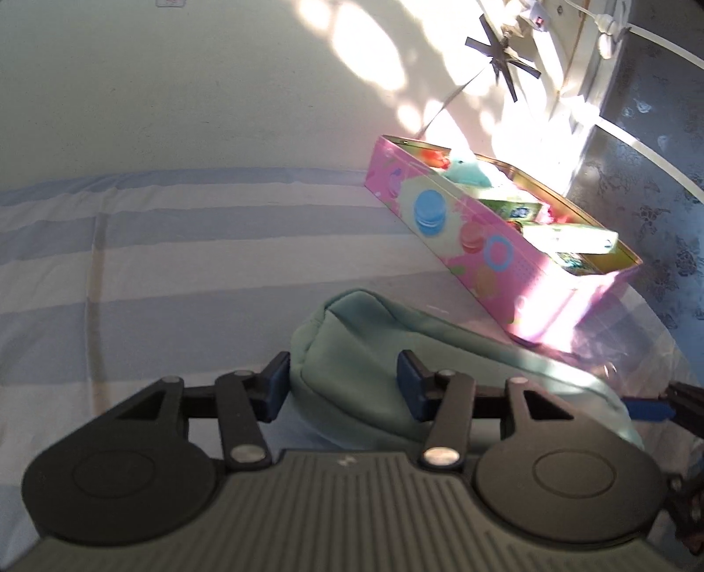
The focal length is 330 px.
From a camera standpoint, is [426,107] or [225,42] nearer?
[225,42]

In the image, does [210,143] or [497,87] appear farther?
[497,87]

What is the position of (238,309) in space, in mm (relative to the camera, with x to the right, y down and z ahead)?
(-66, 16, 200)

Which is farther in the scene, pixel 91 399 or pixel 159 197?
pixel 159 197

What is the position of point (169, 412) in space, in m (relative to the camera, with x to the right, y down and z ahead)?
(-0.045, 0.033, 0.071)

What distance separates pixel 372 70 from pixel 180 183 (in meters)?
0.290

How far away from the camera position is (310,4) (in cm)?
28.5

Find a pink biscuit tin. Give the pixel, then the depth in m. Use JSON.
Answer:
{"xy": [497, 247], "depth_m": 0.244}

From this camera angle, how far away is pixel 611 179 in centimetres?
52.0

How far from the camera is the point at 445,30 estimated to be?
0.366m

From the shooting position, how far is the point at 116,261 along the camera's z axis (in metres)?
0.202

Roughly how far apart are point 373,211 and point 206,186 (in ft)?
0.612

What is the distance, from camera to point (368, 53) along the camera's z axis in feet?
1.180

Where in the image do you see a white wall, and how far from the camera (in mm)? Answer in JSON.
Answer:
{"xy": [220, 88], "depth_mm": 319}

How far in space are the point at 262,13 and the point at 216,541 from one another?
1.407 ft

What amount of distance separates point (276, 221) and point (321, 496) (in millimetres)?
268

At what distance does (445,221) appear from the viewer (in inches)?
11.64

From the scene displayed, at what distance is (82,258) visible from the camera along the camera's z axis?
0.637 ft

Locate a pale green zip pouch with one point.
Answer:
[370, 352]

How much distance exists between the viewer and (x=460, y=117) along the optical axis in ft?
1.608
